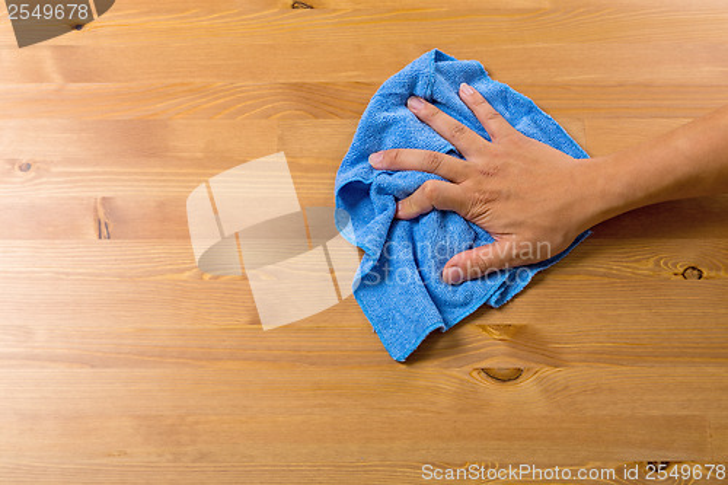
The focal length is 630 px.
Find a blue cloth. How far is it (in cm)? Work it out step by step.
Location: (434, 233)
Opposite edges: (399, 359), (449, 56)
Size in pixels = √((449 - 399)² + (359 - 56)²) = 307 px
Real size ≈ 26.2 cm
Distance from the camera = focal length · real size / size in pixels = 630 · 26.2 / 307 = 53.8 cm
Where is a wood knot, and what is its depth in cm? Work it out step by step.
Location: (503, 373)
Opposite edges: (481, 372), (521, 373)
Size in pixels = √((521 - 481)² + (373 - 372)²) = 40 px
Real size ≈ 3.4 cm
Distance from the camera = focal length · real size / size in pixels = 630 · 3.4 / 40 = 53.5 cm
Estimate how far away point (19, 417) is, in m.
0.514
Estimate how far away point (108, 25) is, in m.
0.625
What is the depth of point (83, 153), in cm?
58.1
